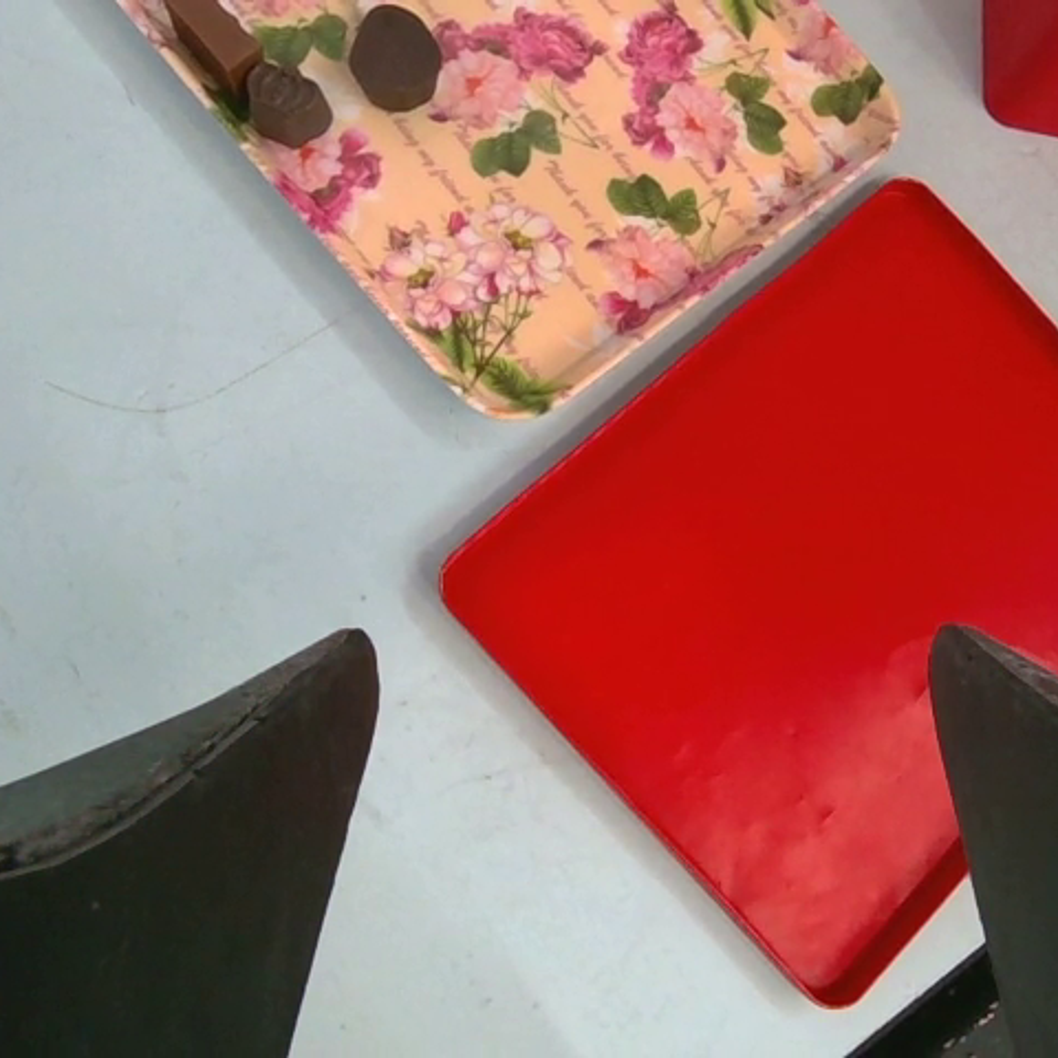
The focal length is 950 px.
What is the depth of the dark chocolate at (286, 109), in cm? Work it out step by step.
True span ~ 2.5 cm
Edges: (277, 142), (298, 73)
Span in the image = sqrt((298 - 277)**2 + (142 - 73)**2) = 72 px
Distance = focal length * true span / span in the image = 950 * 2.5 / 72 = 33.0 cm
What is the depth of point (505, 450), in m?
0.333
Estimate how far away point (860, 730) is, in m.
0.339
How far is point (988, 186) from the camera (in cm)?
39.4
